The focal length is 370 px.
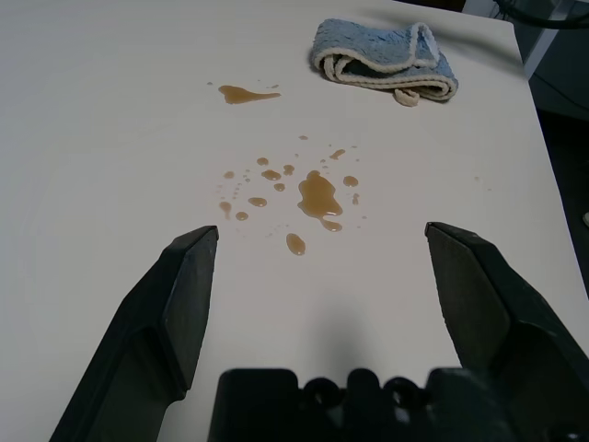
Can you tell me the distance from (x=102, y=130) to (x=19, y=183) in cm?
7.3

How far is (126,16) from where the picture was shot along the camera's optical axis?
17.23 inches

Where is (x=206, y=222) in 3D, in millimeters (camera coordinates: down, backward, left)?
(1, -225, 54)

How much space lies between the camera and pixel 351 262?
216 mm

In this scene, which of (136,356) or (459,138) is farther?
(459,138)

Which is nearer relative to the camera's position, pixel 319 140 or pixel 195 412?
pixel 195 412

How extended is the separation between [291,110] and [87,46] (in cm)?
22.3

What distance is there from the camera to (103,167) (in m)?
0.247

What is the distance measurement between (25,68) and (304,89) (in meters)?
0.251

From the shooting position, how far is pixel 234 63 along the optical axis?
1.268 feet

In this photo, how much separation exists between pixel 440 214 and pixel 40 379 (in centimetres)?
24.4

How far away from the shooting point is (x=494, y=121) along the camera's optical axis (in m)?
0.363

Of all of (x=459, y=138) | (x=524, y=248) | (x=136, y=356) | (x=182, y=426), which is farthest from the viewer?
(x=459, y=138)

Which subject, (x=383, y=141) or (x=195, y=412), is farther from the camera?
(x=383, y=141)

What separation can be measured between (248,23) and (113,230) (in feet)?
1.245

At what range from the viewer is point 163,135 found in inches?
11.04

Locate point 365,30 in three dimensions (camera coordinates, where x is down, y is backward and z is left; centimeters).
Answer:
(-22.0, -42.0, -8.2)

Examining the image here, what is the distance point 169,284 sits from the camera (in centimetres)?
8.6

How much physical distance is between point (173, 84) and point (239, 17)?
21.1cm

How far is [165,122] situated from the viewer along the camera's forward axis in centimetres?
29.2

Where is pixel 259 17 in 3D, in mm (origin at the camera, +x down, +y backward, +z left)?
(-279, -498, 48)

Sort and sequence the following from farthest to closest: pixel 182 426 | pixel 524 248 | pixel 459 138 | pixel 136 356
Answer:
pixel 459 138
pixel 524 248
pixel 182 426
pixel 136 356

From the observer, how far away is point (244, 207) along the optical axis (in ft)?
0.781
